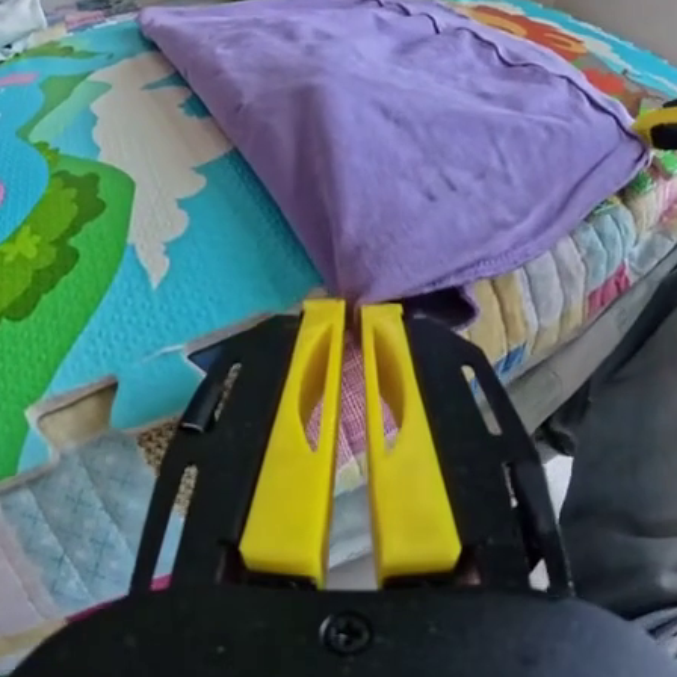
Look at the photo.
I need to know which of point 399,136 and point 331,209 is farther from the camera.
point 399,136
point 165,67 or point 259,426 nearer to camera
point 259,426
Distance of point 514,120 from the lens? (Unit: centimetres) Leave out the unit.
27.5
